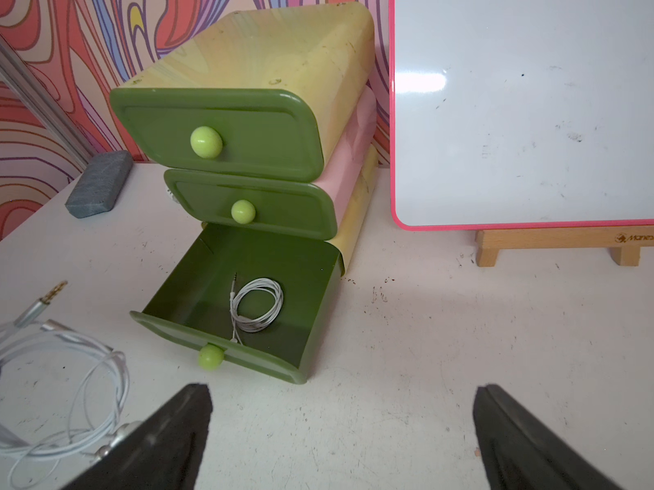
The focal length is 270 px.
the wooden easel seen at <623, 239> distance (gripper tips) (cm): 35.6
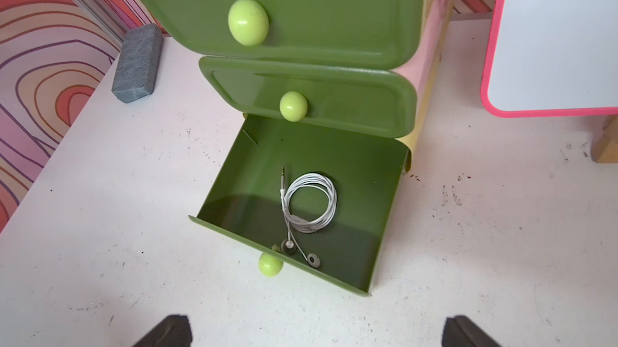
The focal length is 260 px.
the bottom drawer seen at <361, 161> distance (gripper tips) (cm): 23.3
